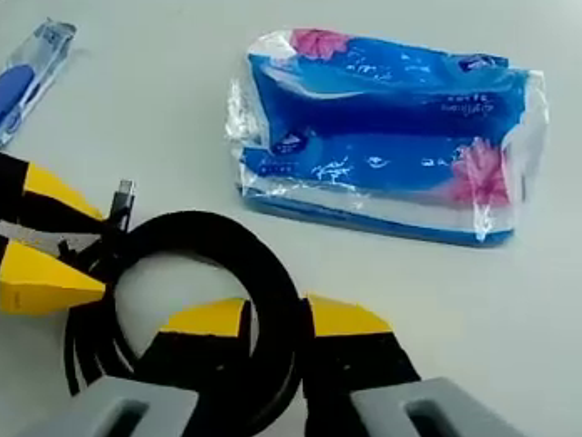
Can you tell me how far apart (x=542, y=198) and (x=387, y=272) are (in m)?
0.084

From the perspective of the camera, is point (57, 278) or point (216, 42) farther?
point (216, 42)

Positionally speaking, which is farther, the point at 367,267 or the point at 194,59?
the point at 194,59

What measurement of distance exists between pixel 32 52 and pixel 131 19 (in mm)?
114

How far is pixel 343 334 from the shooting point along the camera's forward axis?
9.2cm

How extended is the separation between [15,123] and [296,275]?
10.34 inches

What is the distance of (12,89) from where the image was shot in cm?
23.7

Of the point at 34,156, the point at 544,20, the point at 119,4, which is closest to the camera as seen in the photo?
the point at 544,20

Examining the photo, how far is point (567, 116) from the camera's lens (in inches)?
5.78

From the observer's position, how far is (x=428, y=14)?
0.193 meters

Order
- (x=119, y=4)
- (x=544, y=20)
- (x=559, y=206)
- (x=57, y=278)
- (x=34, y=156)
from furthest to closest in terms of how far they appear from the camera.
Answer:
1. (x=119, y=4)
2. (x=34, y=156)
3. (x=544, y=20)
4. (x=559, y=206)
5. (x=57, y=278)

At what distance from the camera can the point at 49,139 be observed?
21.4cm

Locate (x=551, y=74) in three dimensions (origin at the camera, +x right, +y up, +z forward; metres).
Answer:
(0.161, 0.075, 0.158)

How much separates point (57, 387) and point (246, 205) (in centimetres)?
14.4

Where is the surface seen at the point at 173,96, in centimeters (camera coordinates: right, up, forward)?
(-7.4, 7.5, 20.3)

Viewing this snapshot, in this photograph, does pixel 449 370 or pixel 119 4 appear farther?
pixel 119 4

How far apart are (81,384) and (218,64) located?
0.672 ft

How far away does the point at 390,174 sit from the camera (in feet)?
0.477

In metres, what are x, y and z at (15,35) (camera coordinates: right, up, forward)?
(-0.380, 0.227, 0.325)

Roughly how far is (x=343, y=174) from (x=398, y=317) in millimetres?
65

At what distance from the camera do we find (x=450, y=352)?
4.87 inches

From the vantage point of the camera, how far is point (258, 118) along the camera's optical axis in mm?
158

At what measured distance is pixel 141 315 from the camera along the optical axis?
152 mm
